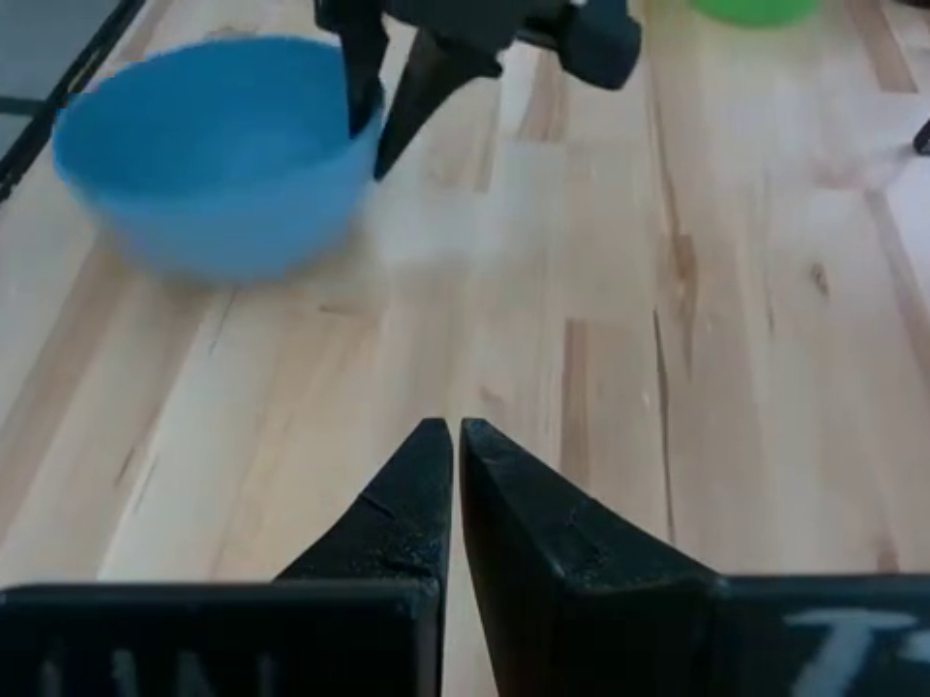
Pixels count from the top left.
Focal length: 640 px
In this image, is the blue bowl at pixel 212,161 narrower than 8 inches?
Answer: yes
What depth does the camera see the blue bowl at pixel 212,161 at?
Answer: I'd say 33.9 centimeters.
